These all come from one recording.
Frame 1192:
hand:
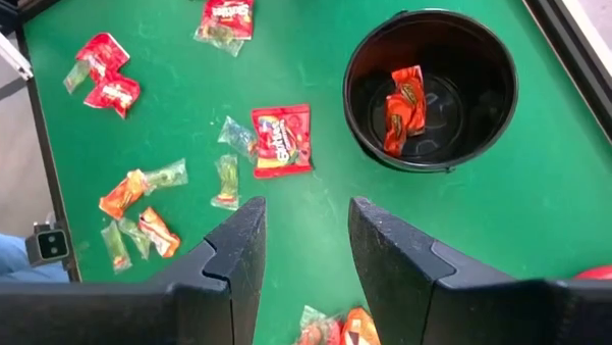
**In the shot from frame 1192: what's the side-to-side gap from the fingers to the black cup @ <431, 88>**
right: 16.8 cm

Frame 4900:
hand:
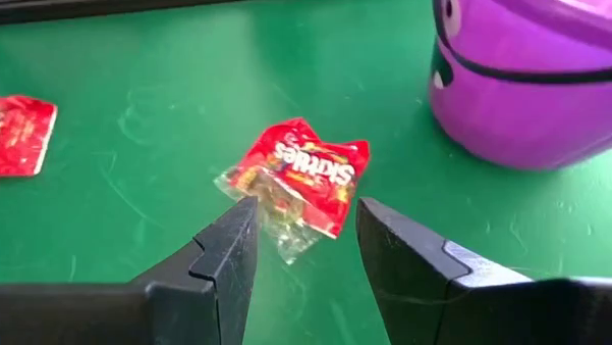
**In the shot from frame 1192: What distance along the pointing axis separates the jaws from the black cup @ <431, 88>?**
30.9 cm

